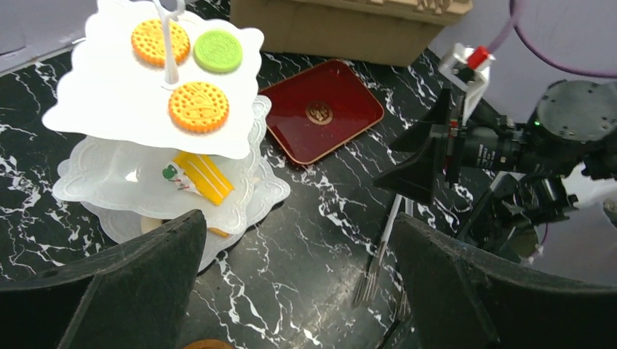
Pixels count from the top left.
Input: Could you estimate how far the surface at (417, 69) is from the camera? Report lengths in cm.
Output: 75.0 centimeters
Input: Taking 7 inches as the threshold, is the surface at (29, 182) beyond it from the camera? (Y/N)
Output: Y
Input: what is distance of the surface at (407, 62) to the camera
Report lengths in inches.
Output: 28.1 inches
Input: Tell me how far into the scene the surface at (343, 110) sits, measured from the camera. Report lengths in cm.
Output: 63.6 centimeters
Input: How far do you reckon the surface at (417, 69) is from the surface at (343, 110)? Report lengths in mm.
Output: 256 millimeters
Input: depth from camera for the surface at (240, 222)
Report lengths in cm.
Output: 35.0 centimeters
